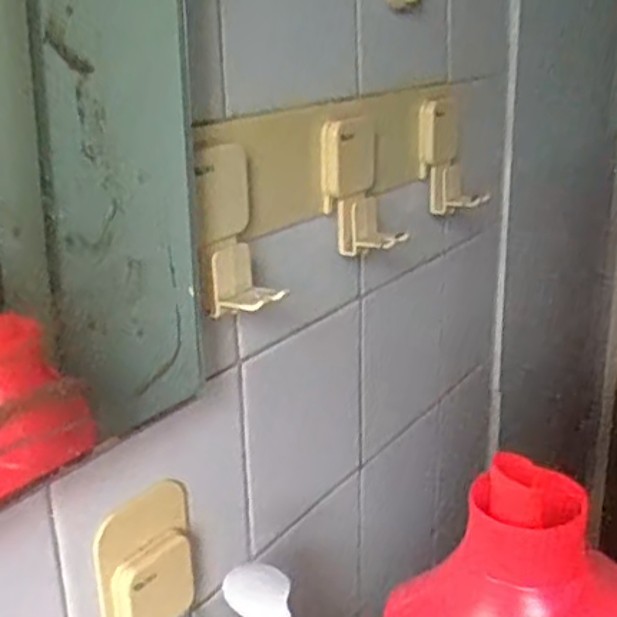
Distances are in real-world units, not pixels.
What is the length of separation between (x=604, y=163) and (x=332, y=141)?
14.36 inches

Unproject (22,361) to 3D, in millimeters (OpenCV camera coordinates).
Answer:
(-194, 36, 556)

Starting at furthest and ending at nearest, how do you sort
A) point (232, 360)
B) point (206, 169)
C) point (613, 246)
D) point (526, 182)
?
1. point (613, 246)
2. point (526, 182)
3. point (232, 360)
4. point (206, 169)

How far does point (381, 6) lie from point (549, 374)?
71.1 centimetres

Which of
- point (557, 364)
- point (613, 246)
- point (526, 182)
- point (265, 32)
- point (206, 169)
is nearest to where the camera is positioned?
point (206, 169)

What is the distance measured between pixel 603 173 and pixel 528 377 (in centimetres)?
41.1

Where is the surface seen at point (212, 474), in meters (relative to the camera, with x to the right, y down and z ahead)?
(-0.065, 0.112, 0.553)

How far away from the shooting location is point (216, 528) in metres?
0.558

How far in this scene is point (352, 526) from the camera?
2.435 ft

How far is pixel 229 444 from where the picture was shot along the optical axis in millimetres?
549

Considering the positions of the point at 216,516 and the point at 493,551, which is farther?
the point at 216,516

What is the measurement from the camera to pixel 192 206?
440mm

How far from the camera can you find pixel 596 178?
0.825 metres

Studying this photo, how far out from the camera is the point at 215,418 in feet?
1.767

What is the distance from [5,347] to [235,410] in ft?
0.528

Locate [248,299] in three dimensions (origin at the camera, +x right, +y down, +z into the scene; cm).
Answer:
(-3.4, -0.5, 46.4)

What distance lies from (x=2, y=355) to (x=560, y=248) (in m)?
0.638

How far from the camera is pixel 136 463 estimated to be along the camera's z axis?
0.536 meters

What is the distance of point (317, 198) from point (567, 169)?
33.3 cm

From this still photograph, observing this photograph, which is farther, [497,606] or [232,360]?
[232,360]

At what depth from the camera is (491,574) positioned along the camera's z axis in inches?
14.16

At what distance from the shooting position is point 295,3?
2.035ft

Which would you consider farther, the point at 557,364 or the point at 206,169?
the point at 557,364
